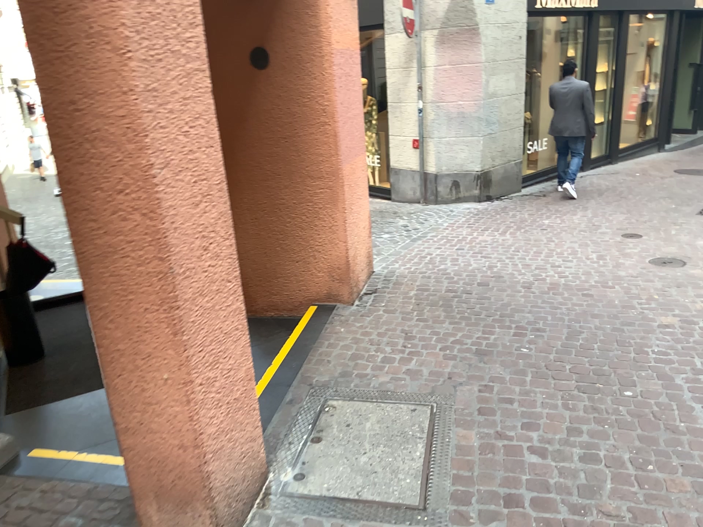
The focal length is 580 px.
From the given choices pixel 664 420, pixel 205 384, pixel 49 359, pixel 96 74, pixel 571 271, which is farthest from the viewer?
pixel 571 271

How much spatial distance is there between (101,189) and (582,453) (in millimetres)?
2111

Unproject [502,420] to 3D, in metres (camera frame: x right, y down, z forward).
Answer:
(0.73, 0.73, 2.71)

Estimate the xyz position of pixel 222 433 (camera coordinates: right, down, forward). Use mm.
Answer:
(-415, 573, 1964)

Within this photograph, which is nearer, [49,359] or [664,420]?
[664,420]

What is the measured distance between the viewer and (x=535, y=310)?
4.04 metres

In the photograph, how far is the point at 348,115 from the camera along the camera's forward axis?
4074mm

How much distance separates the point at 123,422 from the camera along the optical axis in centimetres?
191

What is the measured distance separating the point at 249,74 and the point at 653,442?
3.15 metres

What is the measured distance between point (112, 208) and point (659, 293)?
4.00 metres

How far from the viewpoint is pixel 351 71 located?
4.06 m

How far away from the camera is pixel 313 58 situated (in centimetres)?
376

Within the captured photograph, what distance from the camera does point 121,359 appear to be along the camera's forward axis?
1.82m

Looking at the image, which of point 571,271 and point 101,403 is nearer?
point 101,403

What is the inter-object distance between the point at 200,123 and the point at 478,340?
237cm

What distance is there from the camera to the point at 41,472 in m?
2.46

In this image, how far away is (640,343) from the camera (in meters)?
3.48

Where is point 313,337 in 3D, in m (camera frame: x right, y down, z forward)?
(-0.21, 0.47, 3.72)

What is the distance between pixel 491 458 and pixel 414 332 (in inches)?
54.2

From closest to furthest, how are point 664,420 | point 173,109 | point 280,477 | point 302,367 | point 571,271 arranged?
point 173,109, point 280,477, point 664,420, point 302,367, point 571,271

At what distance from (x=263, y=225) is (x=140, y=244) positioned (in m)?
2.59

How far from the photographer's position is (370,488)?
2.28 m

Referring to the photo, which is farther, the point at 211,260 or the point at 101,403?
the point at 101,403
